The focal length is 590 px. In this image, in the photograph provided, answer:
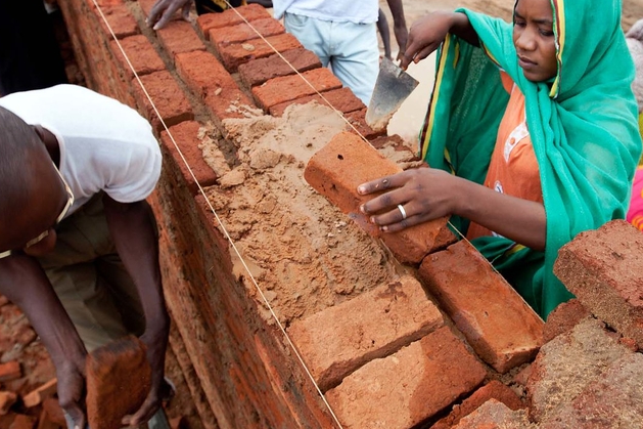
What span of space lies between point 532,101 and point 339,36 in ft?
4.96

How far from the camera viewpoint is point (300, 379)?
56.9 inches

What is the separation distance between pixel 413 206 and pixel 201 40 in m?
1.58

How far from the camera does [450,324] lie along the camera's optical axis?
150cm

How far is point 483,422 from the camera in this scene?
1126 millimetres

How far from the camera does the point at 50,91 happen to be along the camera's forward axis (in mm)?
1995

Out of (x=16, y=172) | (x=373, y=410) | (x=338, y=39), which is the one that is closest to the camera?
(x=373, y=410)

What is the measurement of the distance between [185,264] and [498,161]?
1461 mm

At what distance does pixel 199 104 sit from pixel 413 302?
128 cm

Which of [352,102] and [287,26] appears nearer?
[352,102]

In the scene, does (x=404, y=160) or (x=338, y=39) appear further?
(x=338, y=39)

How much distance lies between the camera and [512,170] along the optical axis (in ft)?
5.71

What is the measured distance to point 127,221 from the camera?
2.25 m

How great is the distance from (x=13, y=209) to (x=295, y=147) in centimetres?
84

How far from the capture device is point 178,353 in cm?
357

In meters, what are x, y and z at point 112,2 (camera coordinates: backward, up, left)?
(-2.79, 1.01, 0.98)

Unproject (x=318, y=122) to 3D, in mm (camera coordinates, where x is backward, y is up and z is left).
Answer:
(-2072, 328, 7)

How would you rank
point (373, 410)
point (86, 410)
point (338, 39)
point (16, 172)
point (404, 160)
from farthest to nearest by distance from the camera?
point (338, 39), point (86, 410), point (404, 160), point (16, 172), point (373, 410)

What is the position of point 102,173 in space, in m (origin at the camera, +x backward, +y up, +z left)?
(-2.00, 0.14, 0.71)

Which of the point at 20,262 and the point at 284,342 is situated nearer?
the point at 284,342

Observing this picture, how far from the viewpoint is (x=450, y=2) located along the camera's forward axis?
7704mm

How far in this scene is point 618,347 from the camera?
3.70ft

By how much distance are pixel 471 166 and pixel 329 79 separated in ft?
2.10
